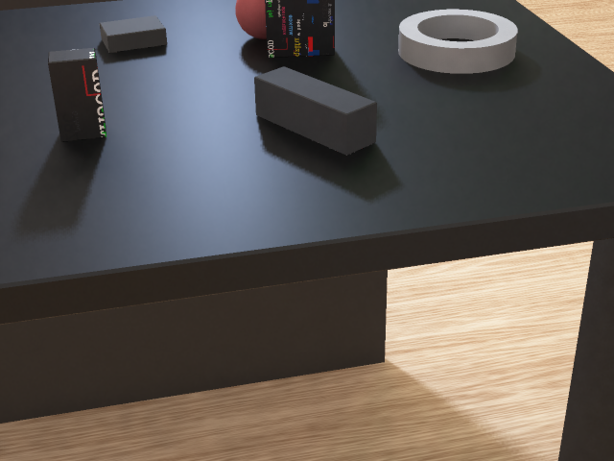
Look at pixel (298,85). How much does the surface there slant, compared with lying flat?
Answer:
0 degrees.
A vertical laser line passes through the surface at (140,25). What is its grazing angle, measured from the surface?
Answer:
90 degrees.
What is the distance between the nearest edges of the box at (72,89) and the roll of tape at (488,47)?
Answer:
11.4 inches.
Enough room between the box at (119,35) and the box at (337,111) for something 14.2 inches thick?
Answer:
No.
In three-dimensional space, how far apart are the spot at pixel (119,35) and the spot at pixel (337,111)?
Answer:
12.0 inches.
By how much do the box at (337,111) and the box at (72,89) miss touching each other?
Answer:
4.8 inches.
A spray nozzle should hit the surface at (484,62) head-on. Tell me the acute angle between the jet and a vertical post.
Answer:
90 degrees.
